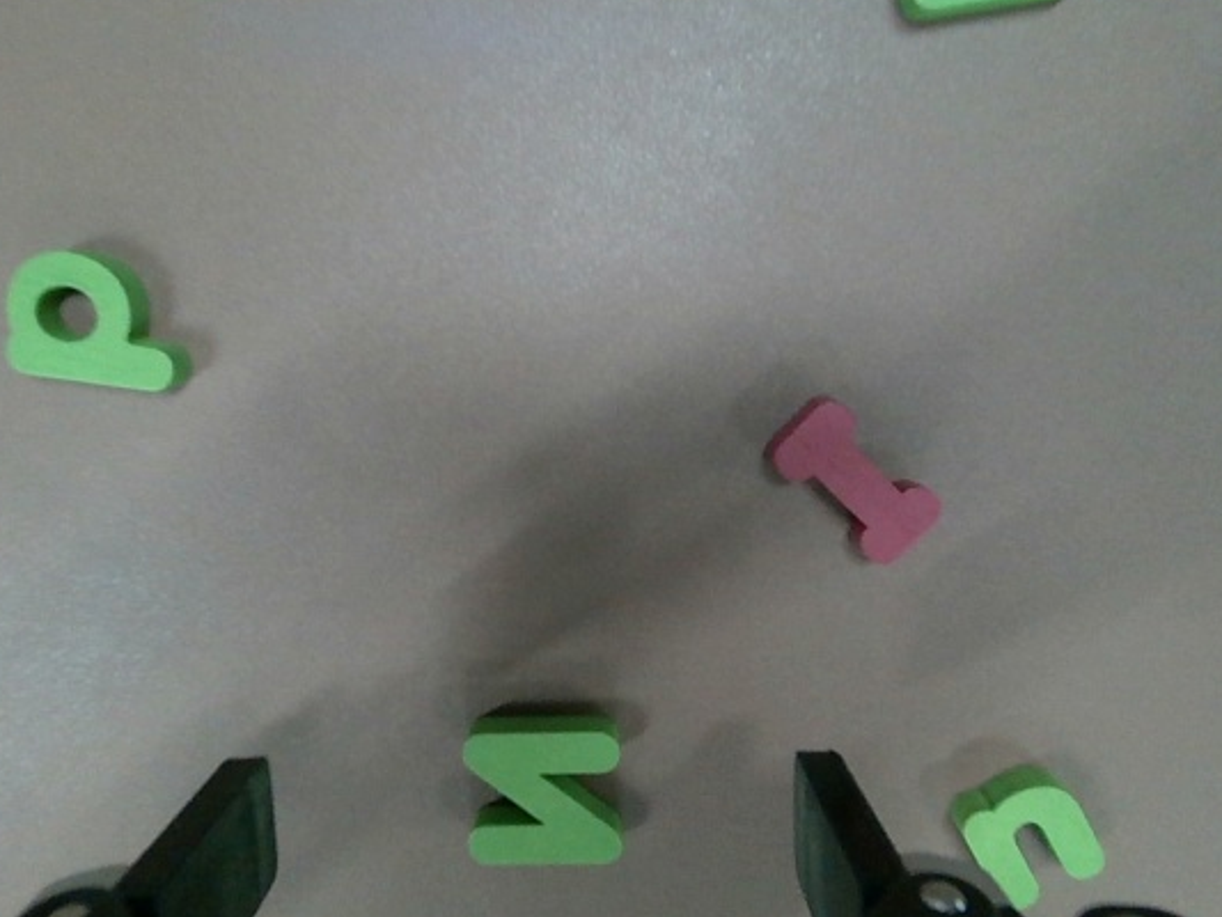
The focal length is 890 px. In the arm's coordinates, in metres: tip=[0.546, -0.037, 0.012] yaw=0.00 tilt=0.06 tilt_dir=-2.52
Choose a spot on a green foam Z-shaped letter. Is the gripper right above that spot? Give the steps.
Green foam Z-shaped letter: at (546, 821)
Where the gripper would land: (542, 734)
Error right in the picture ≈ 0.000 m
Error up in the picture ≈ -0.019 m
Picture right, in the arm's axes = (cos(yaw), sin(yaw)) = (cos(0.00), sin(0.00)) = (1.000, 0.000)
Picture up, in the arm's axes = (-sin(yaw), cos(yaw)) = (0.000, 1.000)
Move = error right * picture right + error up * picture up = 0.000 * (1.000, 0.000) + (-0.019) * (0.000, 1.000) = (0.000, -0.019) m
New position = tip + move = (0.546, -0.037) + (0.000, -0.019) = (0.546, -0.056) m
Distance to move = sqrt(0.000^2 + (-0.019)^2) = 0.019 m
Lined up (within 0.02 m)? 0.019 < 0.02, so yes
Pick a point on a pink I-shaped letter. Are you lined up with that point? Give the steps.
Pink I-shaped letter: at (815, 448)
Where the gripper would land: (542, 734)
Error right in the picture ≈ 0.052 m
Error up in the picture ≈ 0.058 m
Picture right, in the arm's axes = (cos(yaw), sin(yaw)) = (cos(0.00), sin(0.00)) = (1.000, 0.000)
Picture up, in the arm's axes = (-sin(yaw), cos(yaw)) = (0.000, 1.000)
Move = error right * picture right + error up * picture up = 0.052 * (1.000, 0.000) + 0.058 * (0.000, 1.000) = (0.052, 0.058) m
New position = tip + move = (0.546, -0.037) + (0.052, 0.058) = (0.598, 0.021) m
Distance to move = sqrt(0.052^2 + 0.058^2) = 0.078 m
Lined up (within 0.02 m)? 0.078 >= 0.02, so no
